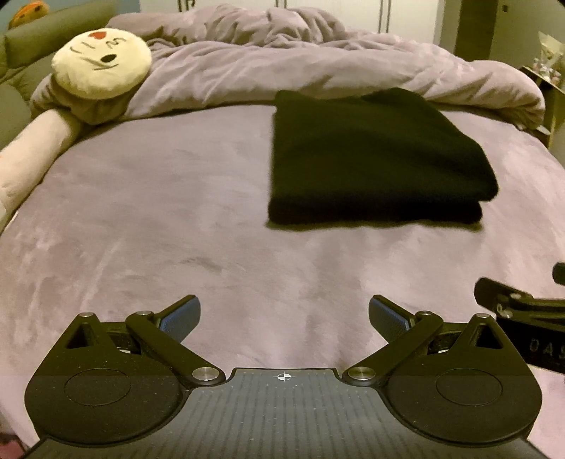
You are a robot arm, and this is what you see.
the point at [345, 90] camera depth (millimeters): 528
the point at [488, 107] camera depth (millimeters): 551
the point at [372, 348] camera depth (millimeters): 199
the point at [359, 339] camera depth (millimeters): 205
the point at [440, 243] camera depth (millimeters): 271
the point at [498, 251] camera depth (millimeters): 256
